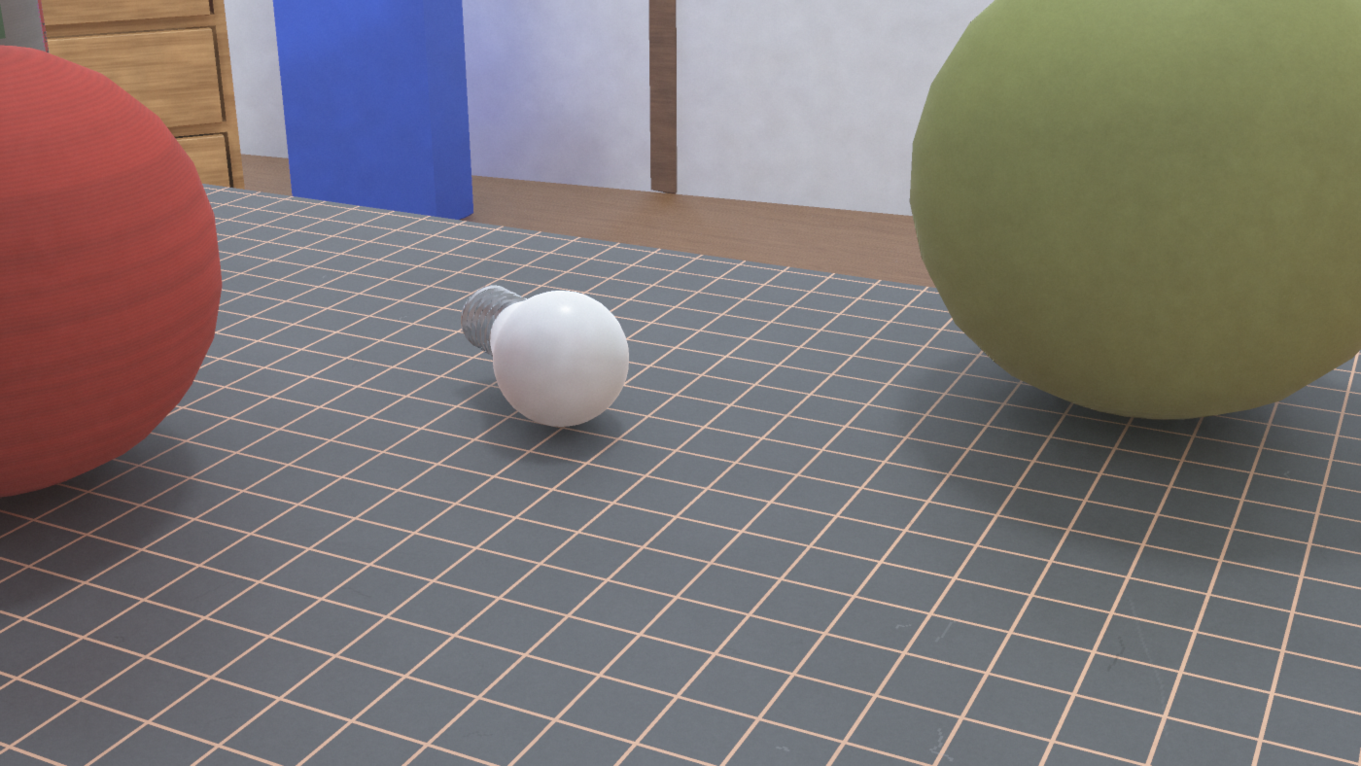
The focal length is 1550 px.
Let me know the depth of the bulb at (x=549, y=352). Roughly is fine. 25 cm
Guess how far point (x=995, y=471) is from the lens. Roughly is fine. 24 cm
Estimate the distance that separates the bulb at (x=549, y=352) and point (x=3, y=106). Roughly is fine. 9 cm
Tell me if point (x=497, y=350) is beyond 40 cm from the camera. No
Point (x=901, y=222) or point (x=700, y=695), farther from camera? Point (x=901, y=222)
